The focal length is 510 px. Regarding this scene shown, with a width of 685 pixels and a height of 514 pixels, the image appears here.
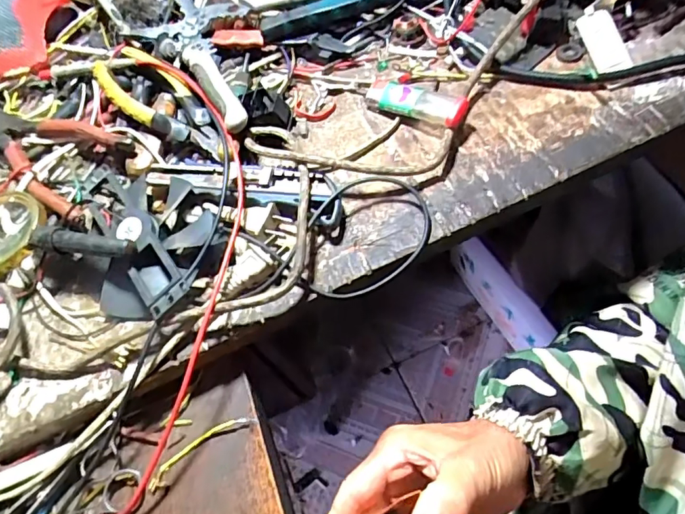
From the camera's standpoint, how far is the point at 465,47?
0.418 metres

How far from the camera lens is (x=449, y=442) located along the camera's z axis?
326 millimetres

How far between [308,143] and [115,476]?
273 mm

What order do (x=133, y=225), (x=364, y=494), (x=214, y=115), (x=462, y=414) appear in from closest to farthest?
(x=364, y=494) < (x=133, y=225) < (x=214, y=115) < (x=462, y=414)

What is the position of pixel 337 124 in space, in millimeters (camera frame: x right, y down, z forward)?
(-4, -107, 413)

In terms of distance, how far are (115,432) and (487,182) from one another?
0.309 m

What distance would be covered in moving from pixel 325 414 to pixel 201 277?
2.724 ft

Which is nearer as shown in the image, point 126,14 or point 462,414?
point 126,14

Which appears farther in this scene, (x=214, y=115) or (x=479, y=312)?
(x=479, y=312)

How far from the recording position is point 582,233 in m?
1.041

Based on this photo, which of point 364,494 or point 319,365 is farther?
point 319,365

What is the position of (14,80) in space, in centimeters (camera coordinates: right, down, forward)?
(-31.7, -17.1, 49.5)

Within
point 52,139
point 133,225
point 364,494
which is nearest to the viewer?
point 364,494

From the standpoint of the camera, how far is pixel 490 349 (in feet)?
3.761

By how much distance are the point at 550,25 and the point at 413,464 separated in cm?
34.1

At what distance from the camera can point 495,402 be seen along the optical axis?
36.1 centimetres

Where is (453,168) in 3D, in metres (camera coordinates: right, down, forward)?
(0.081, -0.064, 0.371)

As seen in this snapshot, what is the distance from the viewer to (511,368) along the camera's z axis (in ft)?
1.205

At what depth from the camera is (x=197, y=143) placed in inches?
16.09

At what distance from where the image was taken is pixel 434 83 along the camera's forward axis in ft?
1.371

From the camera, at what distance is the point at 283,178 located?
1.235 feet

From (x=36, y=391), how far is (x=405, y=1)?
1.345ft

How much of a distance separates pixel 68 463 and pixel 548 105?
0.423 m
